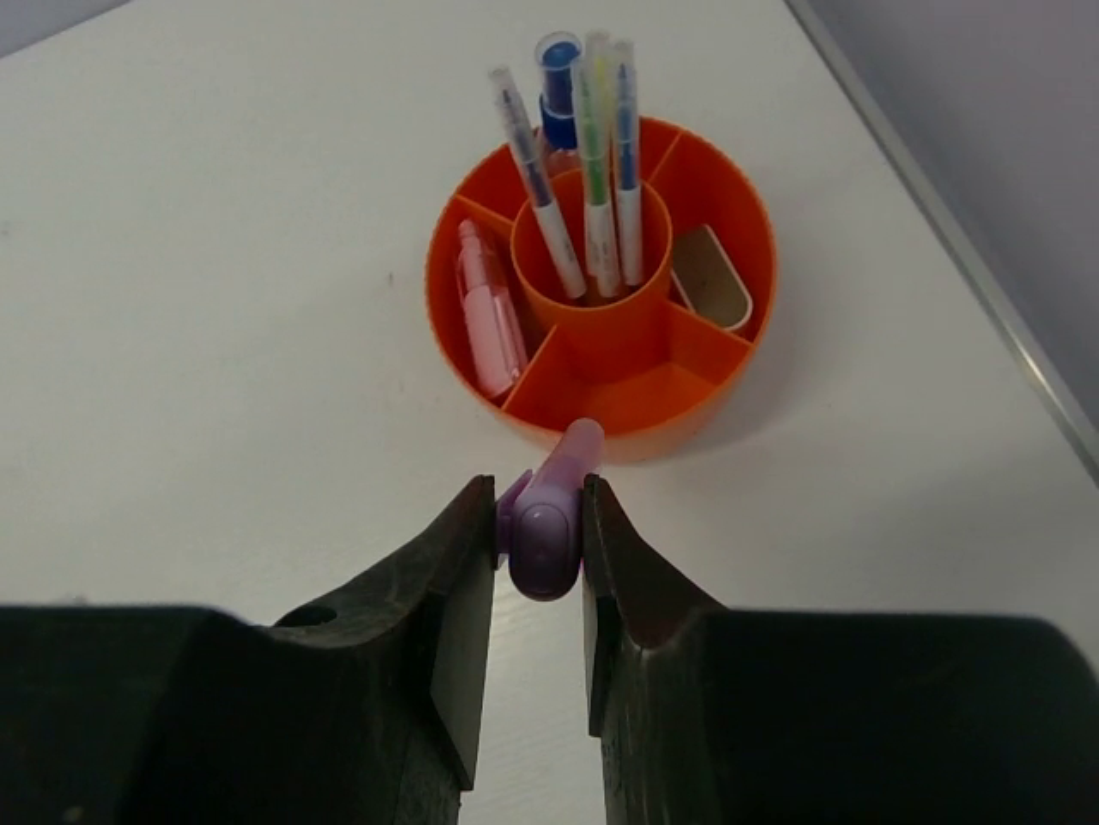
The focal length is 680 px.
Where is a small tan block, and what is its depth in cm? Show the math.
Pixel: (713, 275)
Edge pixels: (682, 297), (733, 268)
Apparent size = √((733 − 682)² + (297 − 268)²) = 59 px
Real size ≈ 2.6 cm
Distance = focal length × real size / apparent size = 680 × 2.6 / 59 = 30.0 cm
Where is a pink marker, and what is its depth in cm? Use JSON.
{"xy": [488, 310], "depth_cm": 28.8}
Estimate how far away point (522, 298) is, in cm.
31.2
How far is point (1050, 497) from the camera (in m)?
0.323
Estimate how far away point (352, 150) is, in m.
0.426
